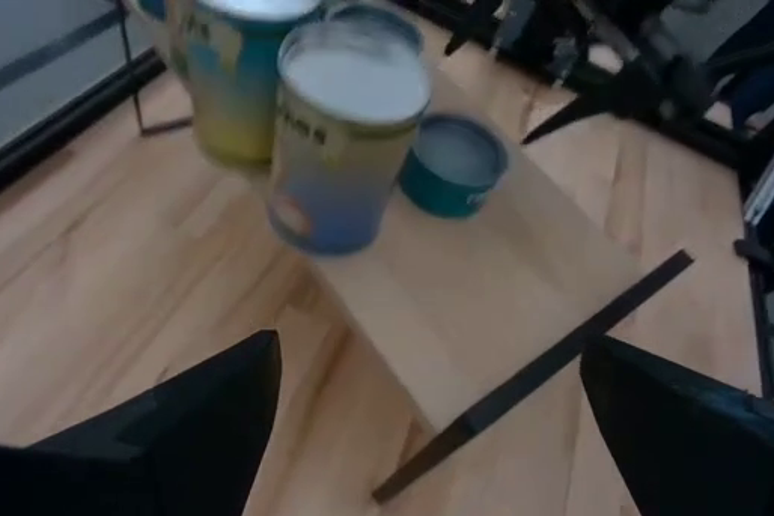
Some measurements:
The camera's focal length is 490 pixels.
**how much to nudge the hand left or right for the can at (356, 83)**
left 2.9 cm

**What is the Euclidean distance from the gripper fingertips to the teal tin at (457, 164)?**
approximately 22.3 cm

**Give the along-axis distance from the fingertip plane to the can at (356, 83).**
approximately 12.9 cm

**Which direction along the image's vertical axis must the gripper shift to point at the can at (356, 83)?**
up

